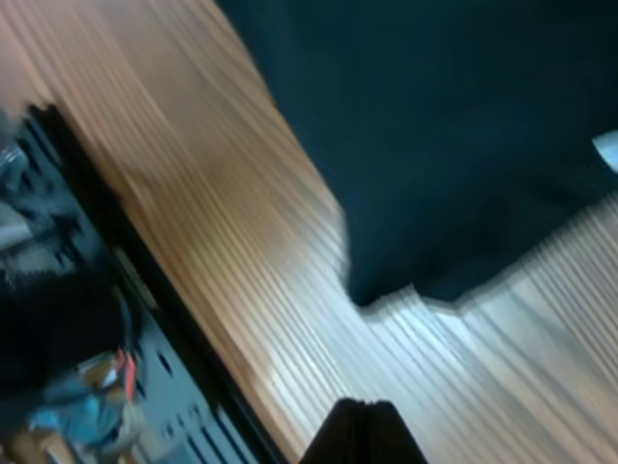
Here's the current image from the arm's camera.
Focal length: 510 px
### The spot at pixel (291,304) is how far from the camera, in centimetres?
29.3 centimetres.

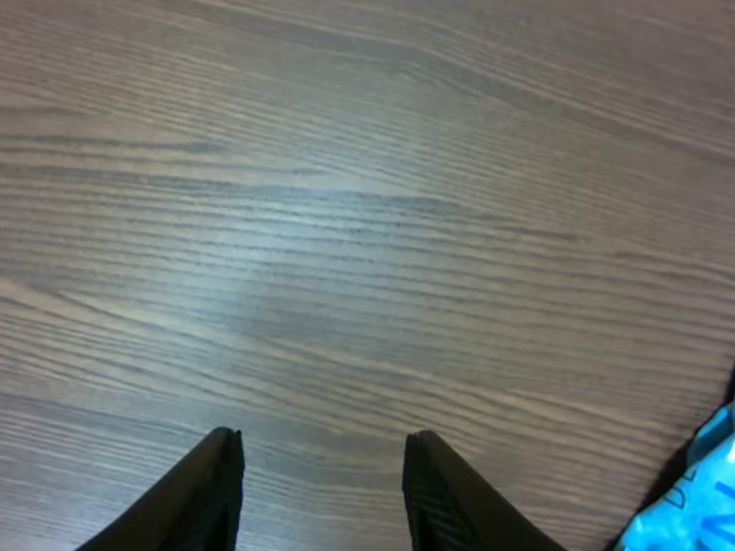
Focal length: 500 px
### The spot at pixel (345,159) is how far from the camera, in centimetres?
34.6 centimetres.

